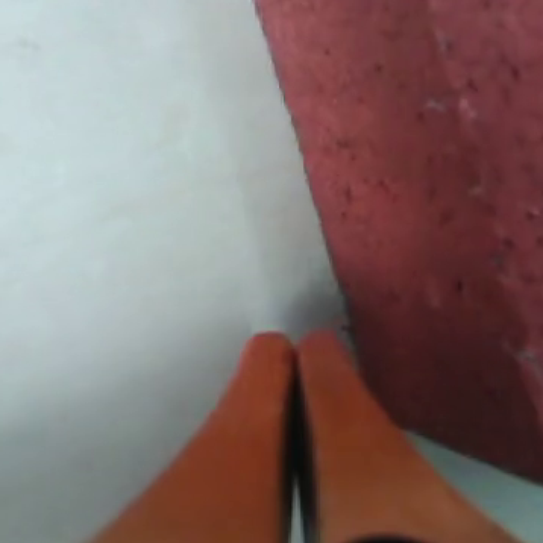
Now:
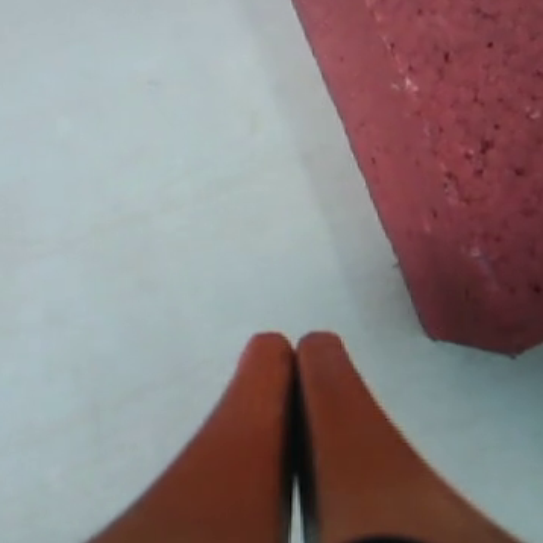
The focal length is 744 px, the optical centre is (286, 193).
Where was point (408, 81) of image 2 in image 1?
[464, 102]
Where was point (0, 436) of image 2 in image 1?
out of view
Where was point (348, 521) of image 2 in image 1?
on the gripper
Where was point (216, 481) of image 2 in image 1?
on the gripper
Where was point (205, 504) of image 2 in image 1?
on the gripper
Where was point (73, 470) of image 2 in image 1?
out of view
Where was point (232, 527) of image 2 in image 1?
on the gripper
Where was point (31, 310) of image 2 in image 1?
out of view
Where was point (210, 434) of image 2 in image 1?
on the gripper
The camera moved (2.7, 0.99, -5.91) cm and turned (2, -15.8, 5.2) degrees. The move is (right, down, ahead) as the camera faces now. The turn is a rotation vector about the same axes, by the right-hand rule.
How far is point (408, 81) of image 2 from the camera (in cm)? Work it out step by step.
In image 1: (464, 102)
Lens distortion: small
With the camera's turn undone = (464, 102) rotated by (-2, 15.8, -5.2) degrees = (692, 92)
Shift in x = 692 - 408 = 284 px
Pixels from centre = 692 - 286 = 406 px
Depth = (focal length * move right - pixels from centre * move ahead) / shift = (744 * 2.7 - 406 * (-5.91)) / 284 = (2008.8 - (-2399.46)) / 284 = 4408.26 / 284 = 15.5 cm
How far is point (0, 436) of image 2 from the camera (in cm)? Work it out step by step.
In image 1: out of view, so can't triangulate
Depth ~ 17.9 cm
